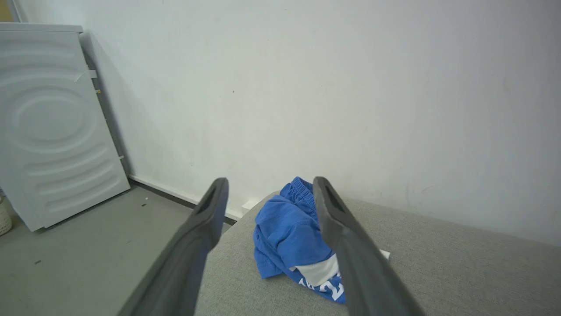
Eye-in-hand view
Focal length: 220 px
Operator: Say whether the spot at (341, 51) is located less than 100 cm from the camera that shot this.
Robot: yes
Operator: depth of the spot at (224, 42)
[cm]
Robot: 63.4 cm
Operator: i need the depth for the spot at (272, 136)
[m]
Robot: 0.690 m
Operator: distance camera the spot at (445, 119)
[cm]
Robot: 42.8 cm
